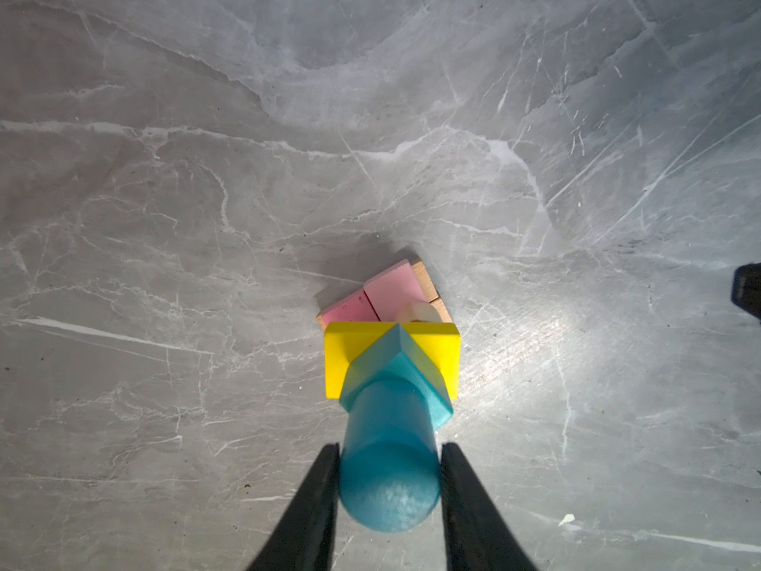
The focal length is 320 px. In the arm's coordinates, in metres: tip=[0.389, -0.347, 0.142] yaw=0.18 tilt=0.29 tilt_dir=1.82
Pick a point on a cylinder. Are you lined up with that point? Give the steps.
Cylinder: at (391, 467)
Going straight down, the gripper lands at: (388, 465)
Error right in the picture ≈ 0.001 m
Error up in the picture ≈ 0.008 m
Picture right, in the arm's axes = (cos(yaw), sin(yaw)) = (cos(0.18), sin(0.18)) = (0.984, 0.179)
Picture up, in the arm's axes = (-sin(yaw), cos(yaw)) = (-0.179, 0.984)
Move = error right × picture right + error up × picture up = 0.001 × (0.984, 0.179) + 0.008 × (-0.179, 0.984) = (0.000, 0.008) m
Goal = tip + move = (0.389, -0.347) + (0.000, 0.008) = (0.389, -0.339) m
Length of the move = √(0.000² + 0.008²) = 0.008 m
Lined up (within 0.02 m)? 0.008 < 0.02, so yes
